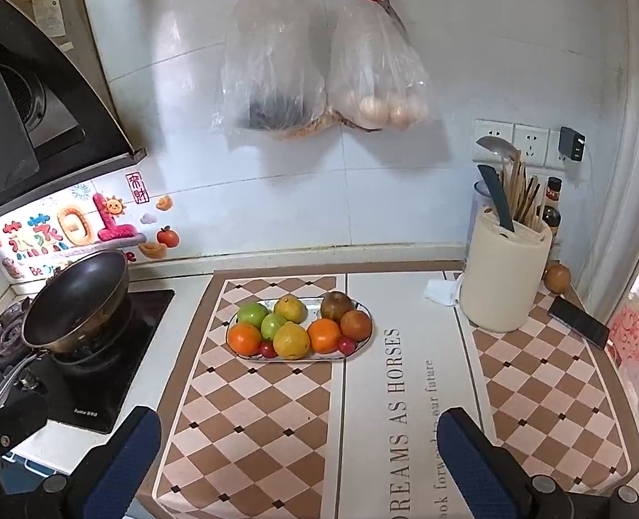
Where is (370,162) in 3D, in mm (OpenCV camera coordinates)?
(106, -202, 690)

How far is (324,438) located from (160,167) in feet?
2.15

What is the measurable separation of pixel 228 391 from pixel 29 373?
0.54 meters

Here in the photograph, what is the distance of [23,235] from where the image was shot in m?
0.82

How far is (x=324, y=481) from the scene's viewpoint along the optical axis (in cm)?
42.4

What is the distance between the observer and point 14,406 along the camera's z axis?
0.10 metres

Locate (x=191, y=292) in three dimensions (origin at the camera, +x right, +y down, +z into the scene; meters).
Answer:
(-0.319, 0.077, 0.815)

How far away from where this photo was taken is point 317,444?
477 mm

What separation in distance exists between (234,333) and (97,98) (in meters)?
0.51

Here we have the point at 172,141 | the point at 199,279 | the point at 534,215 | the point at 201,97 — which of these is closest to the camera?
the point at 534,215

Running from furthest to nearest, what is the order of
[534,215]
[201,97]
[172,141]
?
[172,141], [201,97], [534,215]

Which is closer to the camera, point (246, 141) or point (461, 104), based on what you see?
point (461, 104)

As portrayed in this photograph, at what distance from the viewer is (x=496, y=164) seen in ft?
2.17

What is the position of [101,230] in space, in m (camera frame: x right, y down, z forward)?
(-0.591, -0.101, 0.812)

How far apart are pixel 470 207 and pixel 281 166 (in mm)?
427

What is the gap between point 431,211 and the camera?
747 mm

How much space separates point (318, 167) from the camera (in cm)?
70.4

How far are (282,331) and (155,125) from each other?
512 mm

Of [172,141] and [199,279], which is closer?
[172,141]

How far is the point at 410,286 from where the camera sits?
0.75 meters

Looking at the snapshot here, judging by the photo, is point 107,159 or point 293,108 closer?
point 293,108

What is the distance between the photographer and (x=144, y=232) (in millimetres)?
817

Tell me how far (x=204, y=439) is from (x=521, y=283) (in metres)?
0.61
